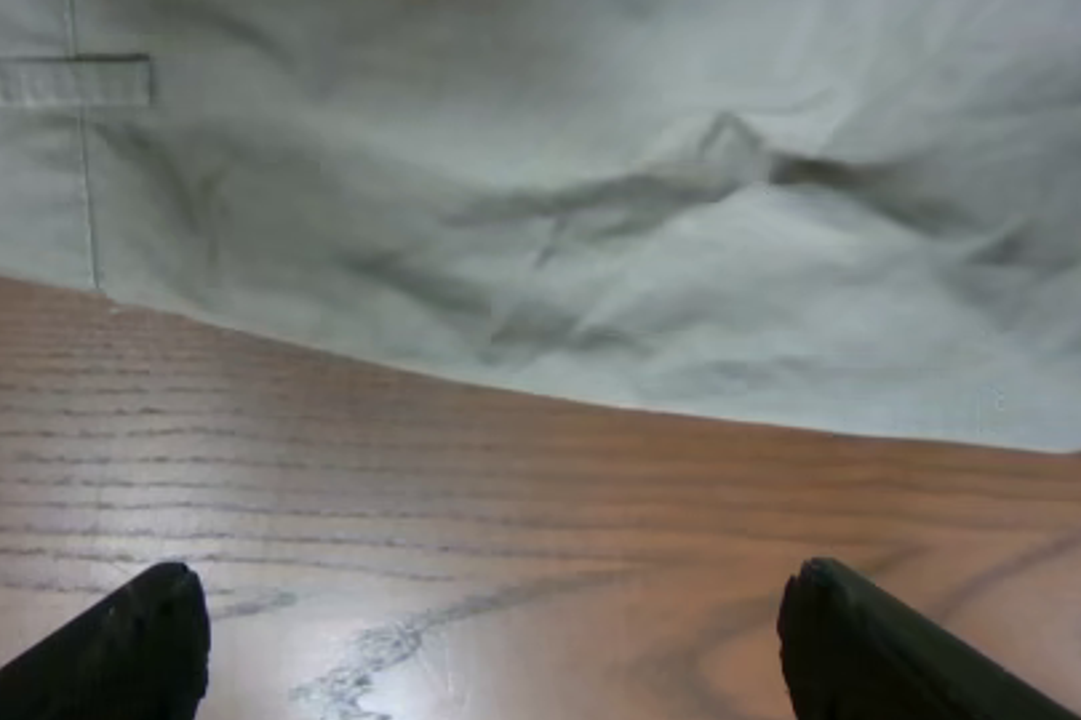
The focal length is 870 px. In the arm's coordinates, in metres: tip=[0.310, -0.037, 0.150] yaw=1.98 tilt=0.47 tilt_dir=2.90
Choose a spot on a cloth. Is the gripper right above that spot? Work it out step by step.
Cloth: at (796, 124)
Where the gripper would land: (329, 367)
Gap right in the image ~ 0.146 m
Gap up in the image ~ 0.074 m
Image right, in the arm's axes = (cos(yaw), sin(yaw)) = (cos(1.98), sin(1.98)) = (-0.398, 0.917)
Image up, in the arm's axes = (-sin(yaw), cos(yaw)) = (-0.917, -0.398)
Move = gap right * image right + gap up * image up = 0.146 * (-0.398, 0.917) + 0.074 * (-0.917, -0.398) = (-0.126, 0.104) m
Goal = tip + move = (0.310, -0.037) + (-0.126, 0.104) = (0.184, 0.067) m
Distance to move = sqrt((-0.126)**2 + 0.104**2) = 0.163 m
Lined up (within 0.02 m)? 0.163 >= 0.02, so no
